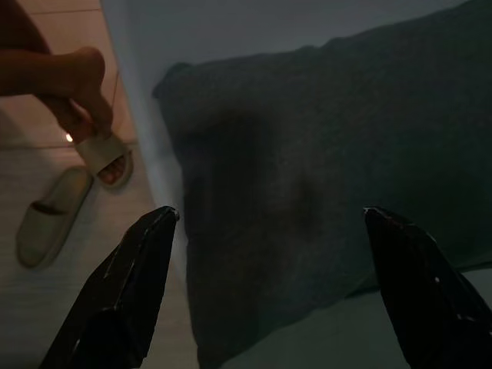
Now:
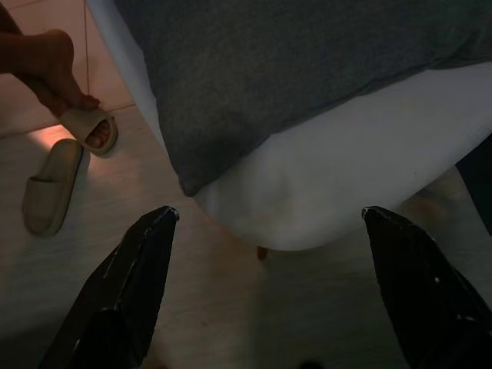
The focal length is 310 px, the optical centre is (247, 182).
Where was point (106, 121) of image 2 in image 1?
[123, 156]
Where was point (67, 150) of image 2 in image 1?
[76, 179]
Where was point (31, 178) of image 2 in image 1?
[33, 204]
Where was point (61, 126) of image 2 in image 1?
[75, 152]
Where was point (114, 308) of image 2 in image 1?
on the gripper
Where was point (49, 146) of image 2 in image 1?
[59, 170]
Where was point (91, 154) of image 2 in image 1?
[101, 188]
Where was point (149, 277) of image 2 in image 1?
on the gripper
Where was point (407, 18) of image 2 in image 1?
out of view
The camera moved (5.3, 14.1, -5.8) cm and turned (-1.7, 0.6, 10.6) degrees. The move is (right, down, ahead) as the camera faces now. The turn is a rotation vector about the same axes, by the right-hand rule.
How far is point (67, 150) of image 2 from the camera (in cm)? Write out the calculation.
In image 1: (76, 179)
Lens distortion: small
Without the rotation = (76, 179) rotated by (1.7, -0.6, -10.6) degrees = (73, 202)
Parallax in y = 202 - 150 = 52 px
Pixels from centre = 202 - 182 = 20 px
Depth = (focal length * move down - pixels from centre * move ahead) / parallax = (310 * 14.1 - 20 * (-5.8)) / 52 = (4371 - (-116)) / 52 = 4487 / 52 = 86.3 cm
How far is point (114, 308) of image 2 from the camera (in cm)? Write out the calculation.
In image 1: it moves with the camera, so can't triangulate
Estimated depth ~ 6.5 cm
